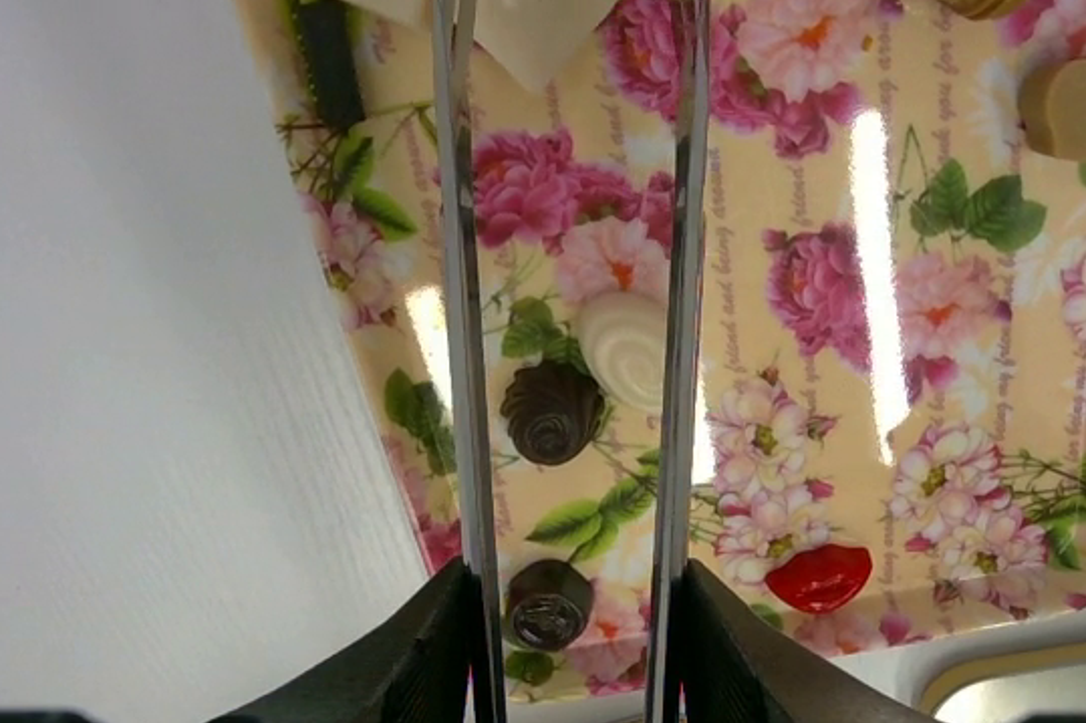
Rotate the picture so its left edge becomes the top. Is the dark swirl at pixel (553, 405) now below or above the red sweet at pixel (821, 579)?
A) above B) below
A)
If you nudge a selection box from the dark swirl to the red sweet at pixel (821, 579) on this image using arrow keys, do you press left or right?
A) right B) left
A)
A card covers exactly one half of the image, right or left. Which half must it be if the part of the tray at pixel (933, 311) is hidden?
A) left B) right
B)
